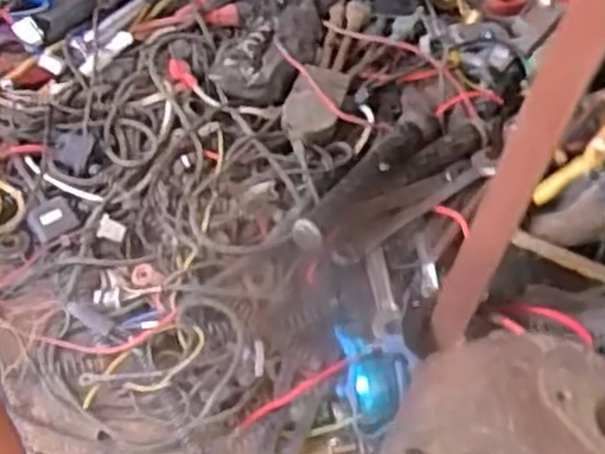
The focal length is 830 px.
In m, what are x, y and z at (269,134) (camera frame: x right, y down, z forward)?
(-0.028, -0.078, 0.700)

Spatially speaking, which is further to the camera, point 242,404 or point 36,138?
point 36,138

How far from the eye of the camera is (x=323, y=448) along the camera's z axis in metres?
0.57

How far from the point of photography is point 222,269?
61.6cm

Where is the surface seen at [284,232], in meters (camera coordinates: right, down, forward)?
(-0.014, 0.004, 0.631)

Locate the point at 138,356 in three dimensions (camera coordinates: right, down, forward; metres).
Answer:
(-0.116, 0.091, 0.581)

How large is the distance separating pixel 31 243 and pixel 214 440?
216 mm

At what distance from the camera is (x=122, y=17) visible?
781 millimetres

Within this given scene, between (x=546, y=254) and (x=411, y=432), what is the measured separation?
0.649 ft

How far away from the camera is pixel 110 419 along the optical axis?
56.1cm

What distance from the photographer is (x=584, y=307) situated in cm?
57.2

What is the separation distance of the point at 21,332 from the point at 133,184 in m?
0.15

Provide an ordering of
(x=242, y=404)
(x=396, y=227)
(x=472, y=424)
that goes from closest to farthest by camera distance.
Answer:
(x=472, y=424), (x=242, y=404), (x=396, y=227)

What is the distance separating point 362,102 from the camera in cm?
72.7

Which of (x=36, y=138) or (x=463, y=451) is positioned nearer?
(x=463, y=451)

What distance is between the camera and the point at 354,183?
640 mm

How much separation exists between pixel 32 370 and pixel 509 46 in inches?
19.57

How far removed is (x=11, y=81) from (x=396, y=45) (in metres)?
0.35

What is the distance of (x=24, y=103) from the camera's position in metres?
0.71

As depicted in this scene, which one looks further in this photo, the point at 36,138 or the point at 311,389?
the point at 36,138

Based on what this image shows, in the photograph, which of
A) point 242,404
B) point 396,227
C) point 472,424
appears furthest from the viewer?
point 396,227

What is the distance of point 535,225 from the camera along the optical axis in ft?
1.99
